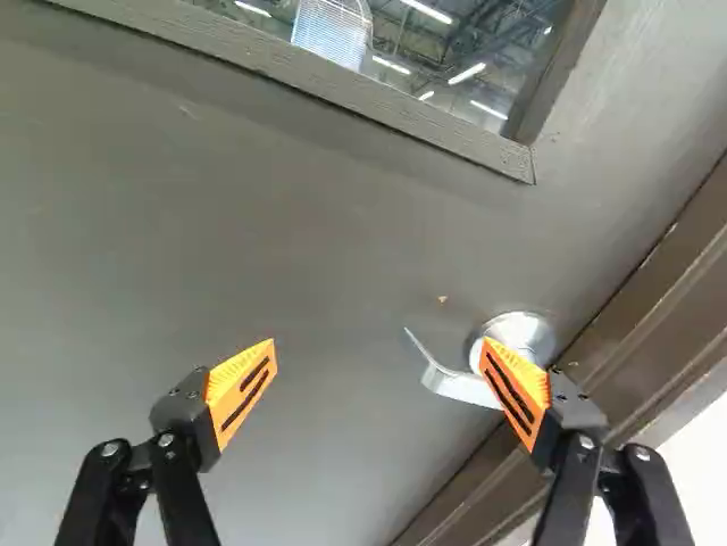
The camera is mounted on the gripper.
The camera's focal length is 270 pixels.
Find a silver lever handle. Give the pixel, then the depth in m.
(457, 385), 0.208 metres

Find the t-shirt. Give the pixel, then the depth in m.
can't see any t-shirt

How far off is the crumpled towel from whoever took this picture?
can't see any crumpled towel

